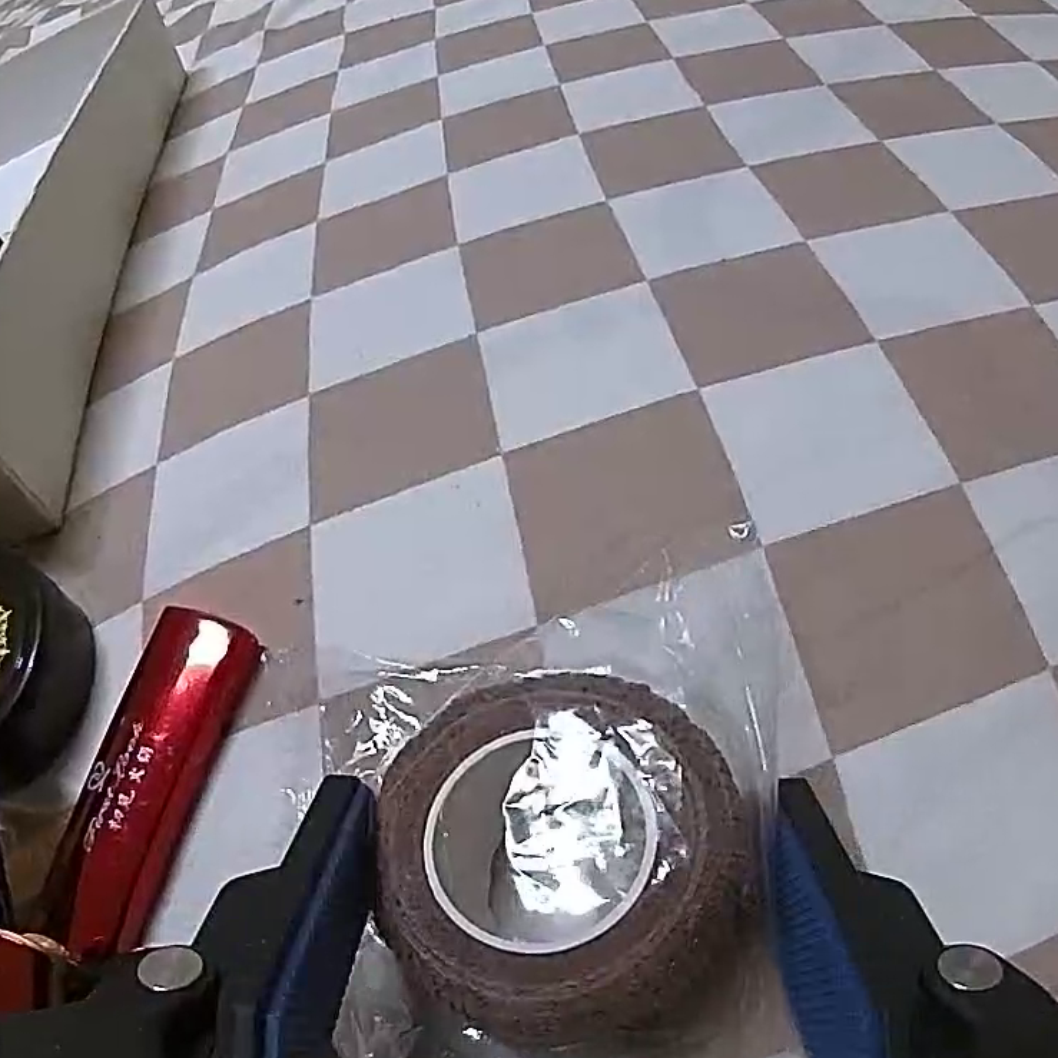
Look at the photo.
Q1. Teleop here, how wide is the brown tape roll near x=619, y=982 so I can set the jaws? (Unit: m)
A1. 0.046 m

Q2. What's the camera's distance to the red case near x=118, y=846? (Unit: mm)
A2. 130 mm

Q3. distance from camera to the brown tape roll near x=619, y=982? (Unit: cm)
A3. 9.3 cm

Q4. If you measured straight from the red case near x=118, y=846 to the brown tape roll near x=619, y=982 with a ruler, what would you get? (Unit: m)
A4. 0.089 m

